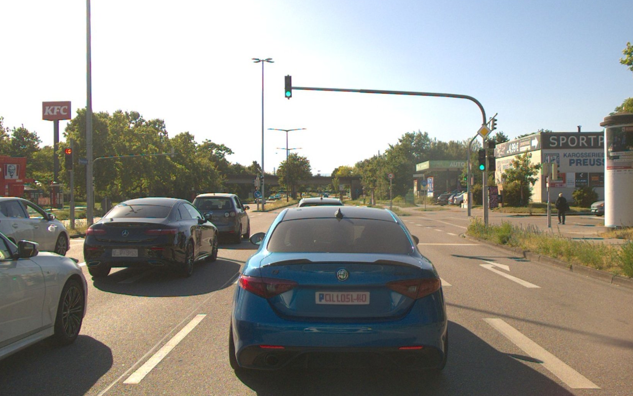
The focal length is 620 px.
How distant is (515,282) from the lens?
37.4 feet

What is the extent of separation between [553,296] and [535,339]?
131 inches

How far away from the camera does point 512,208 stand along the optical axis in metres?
52.5

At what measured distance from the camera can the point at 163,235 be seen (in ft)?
35.9

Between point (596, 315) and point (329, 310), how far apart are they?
5.16m

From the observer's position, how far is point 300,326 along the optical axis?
4586 millimetres

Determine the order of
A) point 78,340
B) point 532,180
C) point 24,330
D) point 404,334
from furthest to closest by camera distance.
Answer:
point 532,180 > point 78,340 > point 24,330 > point 404,334

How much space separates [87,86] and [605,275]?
21.2 metres

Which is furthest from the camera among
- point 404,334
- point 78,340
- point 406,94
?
point 406,94

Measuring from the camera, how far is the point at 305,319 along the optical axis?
4.64 meters

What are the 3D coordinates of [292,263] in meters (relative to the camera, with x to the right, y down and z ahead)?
(-0.18, 0.47, 4.71)

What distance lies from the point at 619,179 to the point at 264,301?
68.5 feet

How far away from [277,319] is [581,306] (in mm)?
6030

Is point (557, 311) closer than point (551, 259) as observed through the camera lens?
Yes

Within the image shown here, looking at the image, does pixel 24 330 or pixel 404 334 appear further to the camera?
pixel 24 330

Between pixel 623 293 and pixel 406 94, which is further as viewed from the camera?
pixel 406 94

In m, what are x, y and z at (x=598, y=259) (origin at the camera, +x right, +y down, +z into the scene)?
(5.92, 1.23, 12.80)

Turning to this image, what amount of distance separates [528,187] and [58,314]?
172 feet

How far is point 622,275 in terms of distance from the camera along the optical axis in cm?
1145

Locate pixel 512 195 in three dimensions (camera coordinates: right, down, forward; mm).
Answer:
(17282, -218, 54150)

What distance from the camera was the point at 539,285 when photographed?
11216 millimetres

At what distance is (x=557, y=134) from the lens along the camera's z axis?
5466 cm

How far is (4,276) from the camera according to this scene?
16.8ft
